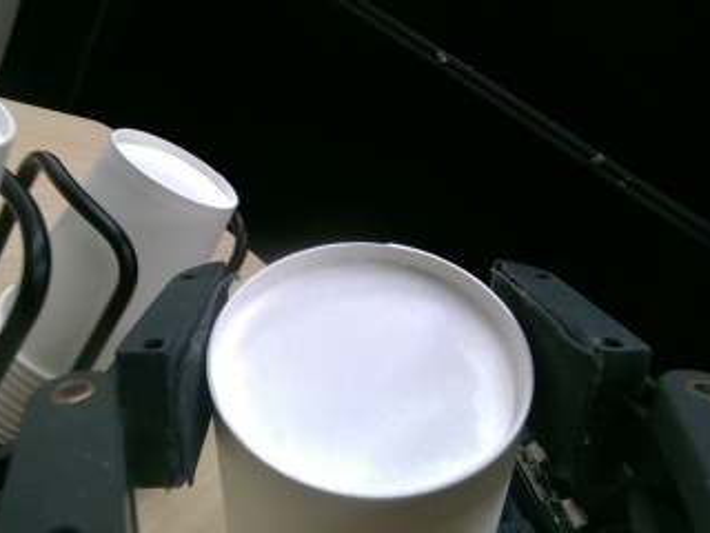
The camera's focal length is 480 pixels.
I'd like the distance from the camera to pixel (167, 247). Answer in a sentence. -> The estimated depth of pixel (167, 247) from the camera is 169 millimetres.
Could you estimate how far pixel (167, 314) is from the camera? Answer in a sentence. -> The distance from the camera to pixel (167, 314) is 78 millimetres.
From this vantage point, how far off is pixel (214, 154)? Answer in a sentence. -> The range from the camera to pixel (214, 154) is 1254 millimetres.
Tell me the distance between the camera and pixel (382, 509). Answer in a sentence. -> The photo places pixel (382, 509) at a depth of 66 millimetres.
How far away from the viewer does pixel (251, 198) sit? Answer in a sentence. -> The range from the camera to pixel (251, 198) is 1243 millimetres.
depth from camera for pixel (358, 274)
Answer in a sentence. -> Pixel (358, 274) has a depth from the camera of 98 millimetres.
